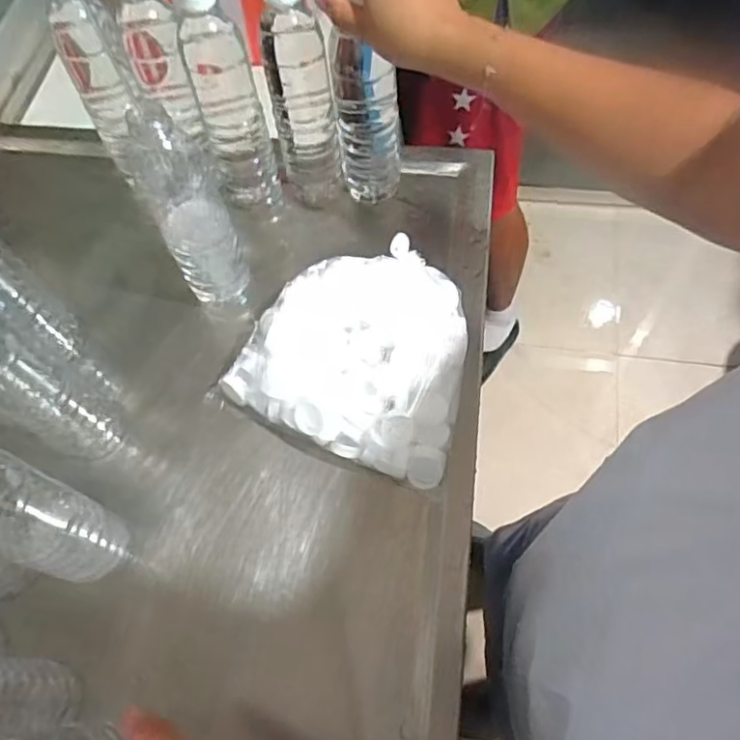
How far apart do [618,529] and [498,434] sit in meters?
1.16

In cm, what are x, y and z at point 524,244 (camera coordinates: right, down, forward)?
(29.8, -23.2, 112.5)

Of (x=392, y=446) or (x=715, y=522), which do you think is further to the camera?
(x=392, y=446)

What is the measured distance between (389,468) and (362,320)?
0.14 m

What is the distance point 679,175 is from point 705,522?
0.874ft

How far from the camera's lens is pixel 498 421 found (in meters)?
1.46

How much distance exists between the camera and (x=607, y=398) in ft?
4.77

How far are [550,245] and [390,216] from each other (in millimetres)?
1196

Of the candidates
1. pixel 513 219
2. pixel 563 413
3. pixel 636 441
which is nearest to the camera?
pixel 636 441

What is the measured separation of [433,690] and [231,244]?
436 millimetres

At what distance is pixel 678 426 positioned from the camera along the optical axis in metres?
0.30

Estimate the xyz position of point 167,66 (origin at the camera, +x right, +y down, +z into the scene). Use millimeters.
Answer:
(-185, -280, 599)

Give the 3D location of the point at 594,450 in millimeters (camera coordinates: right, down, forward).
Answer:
(555, 201, 1382)

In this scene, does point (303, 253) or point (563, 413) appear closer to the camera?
point (303, 253)

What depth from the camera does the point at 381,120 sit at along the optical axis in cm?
61.5

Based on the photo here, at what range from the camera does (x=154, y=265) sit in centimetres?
65.8

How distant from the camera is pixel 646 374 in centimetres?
147.8

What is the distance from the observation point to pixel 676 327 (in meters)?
1.59

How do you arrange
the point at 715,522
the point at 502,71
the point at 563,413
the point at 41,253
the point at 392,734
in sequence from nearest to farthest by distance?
1. the point at 715,522
2. the point at 392,734
3. the point at 502,71
4. the point at 41,253
5. the point at 563,413

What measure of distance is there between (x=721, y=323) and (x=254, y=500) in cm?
151.2

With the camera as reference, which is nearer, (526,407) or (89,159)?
(89,159)

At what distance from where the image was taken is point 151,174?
1.849ft

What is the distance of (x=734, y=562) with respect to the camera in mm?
220
